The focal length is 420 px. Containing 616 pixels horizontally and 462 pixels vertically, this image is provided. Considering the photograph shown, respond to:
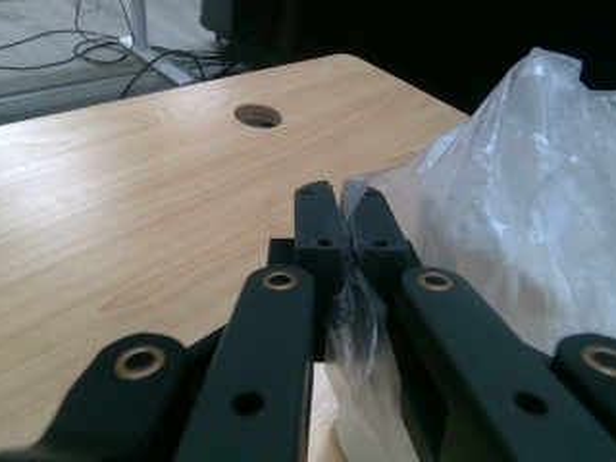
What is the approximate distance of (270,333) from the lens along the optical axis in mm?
64

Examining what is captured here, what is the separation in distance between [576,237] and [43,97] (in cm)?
177.3

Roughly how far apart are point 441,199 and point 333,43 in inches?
61.16

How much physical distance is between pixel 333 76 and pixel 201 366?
1.734 ft

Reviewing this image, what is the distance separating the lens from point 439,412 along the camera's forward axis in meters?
0.068

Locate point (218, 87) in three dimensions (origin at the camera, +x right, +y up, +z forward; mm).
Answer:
(-99, 158, 460)

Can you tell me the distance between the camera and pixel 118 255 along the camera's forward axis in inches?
10.42

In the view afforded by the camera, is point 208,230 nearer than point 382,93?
Yes

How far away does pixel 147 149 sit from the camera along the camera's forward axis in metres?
0.353

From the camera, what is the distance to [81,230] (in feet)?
0.898

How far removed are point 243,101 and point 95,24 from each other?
1.989 m

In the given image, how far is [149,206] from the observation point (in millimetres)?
302

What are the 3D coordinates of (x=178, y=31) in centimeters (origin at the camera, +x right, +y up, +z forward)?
(-65.3, 100.2, 209.2)

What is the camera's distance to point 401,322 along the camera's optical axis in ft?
0.260

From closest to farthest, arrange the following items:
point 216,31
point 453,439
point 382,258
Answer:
point 453,439 → point 382,258 → point 216,31

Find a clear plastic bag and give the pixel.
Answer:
(566, 203)

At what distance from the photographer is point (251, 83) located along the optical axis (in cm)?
48.1

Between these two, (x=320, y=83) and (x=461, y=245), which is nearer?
(x=461, y=245)
